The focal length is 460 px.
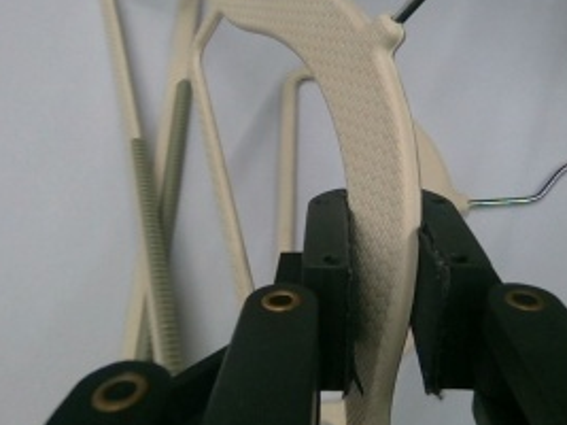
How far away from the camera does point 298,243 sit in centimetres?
18.2

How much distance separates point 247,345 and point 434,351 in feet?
0.11

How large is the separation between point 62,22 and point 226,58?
4.00 inches

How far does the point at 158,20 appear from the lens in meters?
0.25

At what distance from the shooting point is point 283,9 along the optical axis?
0.10 meters

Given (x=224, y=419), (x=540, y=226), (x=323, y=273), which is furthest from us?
(x=540, y=226)

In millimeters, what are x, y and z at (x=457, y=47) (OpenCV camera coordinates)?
(83, -78, 210)

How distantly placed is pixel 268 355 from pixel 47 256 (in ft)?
0.55

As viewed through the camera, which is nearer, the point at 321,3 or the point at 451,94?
the point at 321,3

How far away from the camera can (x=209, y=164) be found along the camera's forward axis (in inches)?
8.11

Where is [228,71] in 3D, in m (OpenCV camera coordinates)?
(-0.026, -0.069, 0.227)

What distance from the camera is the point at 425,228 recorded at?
0.09m

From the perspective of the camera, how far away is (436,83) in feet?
0.67

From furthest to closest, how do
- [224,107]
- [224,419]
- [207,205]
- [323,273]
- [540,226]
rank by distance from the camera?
1. [224,107]
2. [207,205]
3. [540,226]
4. [323,273]
5. [224,419]

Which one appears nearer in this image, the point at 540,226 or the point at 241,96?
the point at 540,226

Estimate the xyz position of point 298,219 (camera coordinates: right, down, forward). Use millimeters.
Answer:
(6, 3, 187)

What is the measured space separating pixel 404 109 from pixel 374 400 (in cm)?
5.8

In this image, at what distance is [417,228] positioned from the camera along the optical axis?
0.280ft

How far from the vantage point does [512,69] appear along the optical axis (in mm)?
199

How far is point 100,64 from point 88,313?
12.9 cm

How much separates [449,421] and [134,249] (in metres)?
0.13

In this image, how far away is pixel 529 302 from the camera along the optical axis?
6.8 cm

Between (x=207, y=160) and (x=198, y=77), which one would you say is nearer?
(x=207, y=160)
